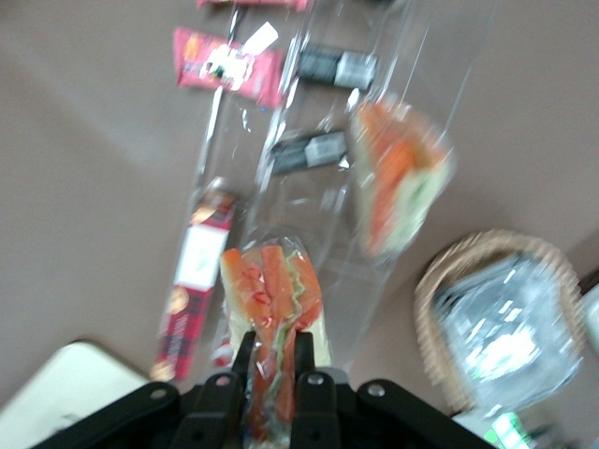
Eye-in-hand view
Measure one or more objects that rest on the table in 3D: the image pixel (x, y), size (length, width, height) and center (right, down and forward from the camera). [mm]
round wicker basket: [476, 252], [306, 250, 75], [284, 145, 547] mm

